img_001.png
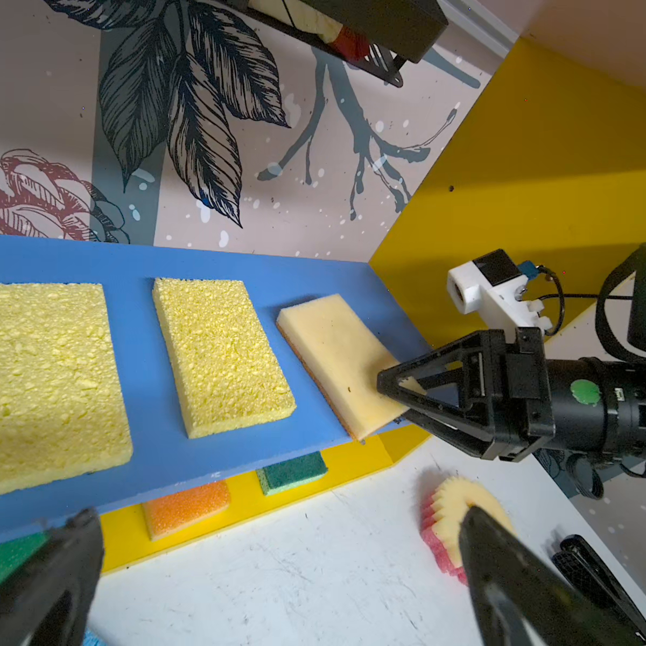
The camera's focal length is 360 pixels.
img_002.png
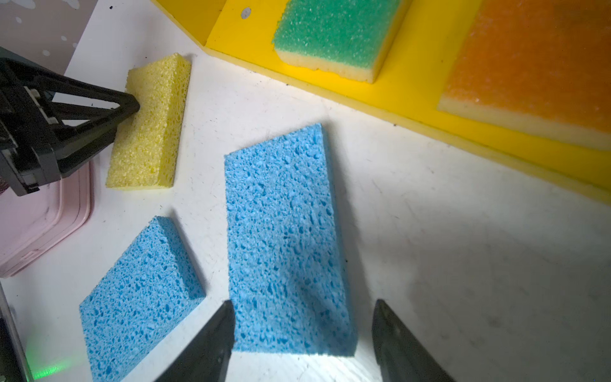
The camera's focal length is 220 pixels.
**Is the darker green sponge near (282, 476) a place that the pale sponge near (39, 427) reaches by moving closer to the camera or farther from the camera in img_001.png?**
farther

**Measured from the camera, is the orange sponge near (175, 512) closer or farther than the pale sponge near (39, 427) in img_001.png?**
farther

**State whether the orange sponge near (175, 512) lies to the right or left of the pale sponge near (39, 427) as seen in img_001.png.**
right

